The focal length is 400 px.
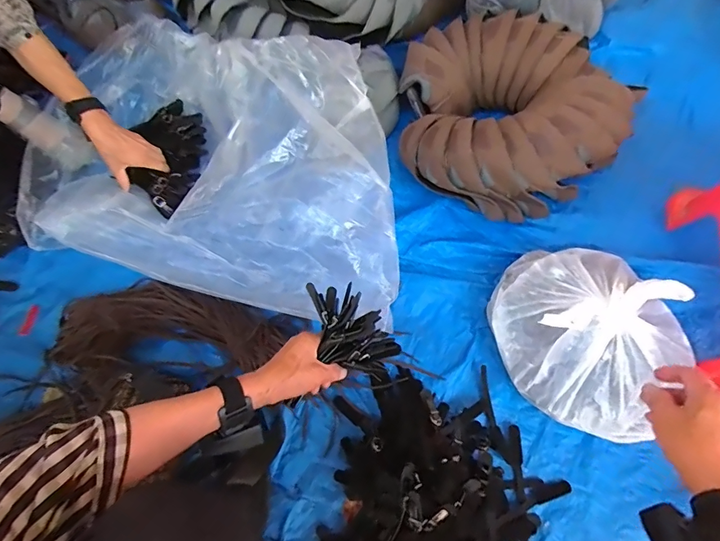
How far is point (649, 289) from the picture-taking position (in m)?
0.588

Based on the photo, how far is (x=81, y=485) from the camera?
316 mm

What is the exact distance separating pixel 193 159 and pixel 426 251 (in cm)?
51.1

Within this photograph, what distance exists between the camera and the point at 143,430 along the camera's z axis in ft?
1.192

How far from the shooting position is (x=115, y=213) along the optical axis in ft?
2.366

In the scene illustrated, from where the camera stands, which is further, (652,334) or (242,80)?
(242,80)

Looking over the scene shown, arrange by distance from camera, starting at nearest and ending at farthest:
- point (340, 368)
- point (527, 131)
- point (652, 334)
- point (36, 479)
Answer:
point (36, 479) → point (340, 368) → point (652, 334) → point (527, 131)

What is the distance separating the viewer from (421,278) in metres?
0.731

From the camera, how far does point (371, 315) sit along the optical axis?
518 millimetres

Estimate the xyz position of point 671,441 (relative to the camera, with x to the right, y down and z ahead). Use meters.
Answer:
(0.260, 0.142, 0.346)

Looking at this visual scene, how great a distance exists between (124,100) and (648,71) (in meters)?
1.079

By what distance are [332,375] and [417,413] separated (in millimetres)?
189

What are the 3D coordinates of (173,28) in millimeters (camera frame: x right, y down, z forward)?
(-387, -502, 812)

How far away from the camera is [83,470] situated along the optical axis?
31.9cm

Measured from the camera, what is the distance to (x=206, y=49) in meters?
0.824

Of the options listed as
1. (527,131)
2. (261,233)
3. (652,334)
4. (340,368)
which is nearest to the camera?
(340,368)

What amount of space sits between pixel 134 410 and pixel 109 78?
74.6 cm

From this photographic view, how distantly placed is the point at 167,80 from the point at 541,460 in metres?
1.010

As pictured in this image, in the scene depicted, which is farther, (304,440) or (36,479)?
(304,440)

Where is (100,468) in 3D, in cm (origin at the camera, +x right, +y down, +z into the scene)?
(-21.3, 16.2, 33.2)

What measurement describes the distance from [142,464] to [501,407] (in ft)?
1.706

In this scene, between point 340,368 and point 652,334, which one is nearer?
point 340,368

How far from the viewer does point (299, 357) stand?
1.537 ft
